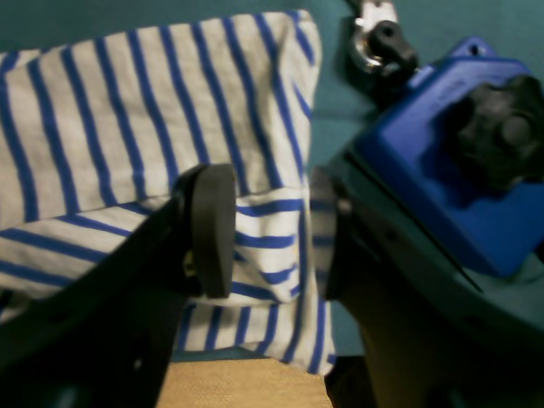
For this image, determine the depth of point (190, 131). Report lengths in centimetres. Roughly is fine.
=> Point (190, 131) sits about 17 centimeters away.
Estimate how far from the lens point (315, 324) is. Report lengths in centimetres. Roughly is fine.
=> About 19 centimeters.
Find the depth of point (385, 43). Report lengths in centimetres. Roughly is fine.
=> Somewhere near 19 centimeters.
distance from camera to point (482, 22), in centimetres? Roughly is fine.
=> 22 centimeters, roughly.
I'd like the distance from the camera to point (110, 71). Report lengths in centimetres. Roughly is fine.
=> I'd estimate 17 centimeters.
